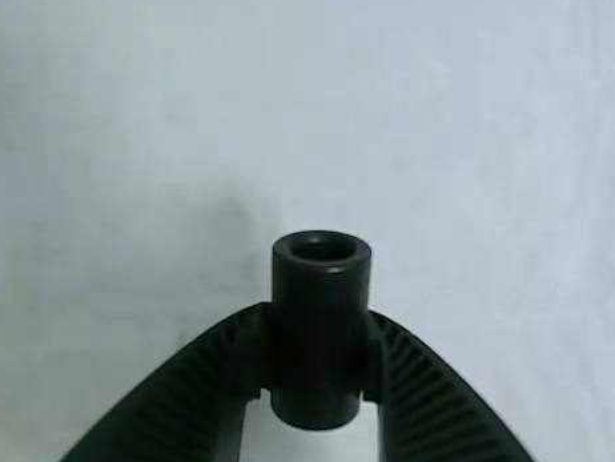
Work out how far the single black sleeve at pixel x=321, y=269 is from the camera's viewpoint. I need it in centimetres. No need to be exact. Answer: The depth is 11 centimetres.
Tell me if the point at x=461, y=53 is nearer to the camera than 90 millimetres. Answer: No.
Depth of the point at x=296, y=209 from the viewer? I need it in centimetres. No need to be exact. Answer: Approximately 16 centimetres.
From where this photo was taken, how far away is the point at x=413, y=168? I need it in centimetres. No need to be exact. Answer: Its depth is about 15 centimetres.
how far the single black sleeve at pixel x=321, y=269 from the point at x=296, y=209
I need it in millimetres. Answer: It comes to 43 millimetres.
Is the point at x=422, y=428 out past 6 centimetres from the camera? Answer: Yes.
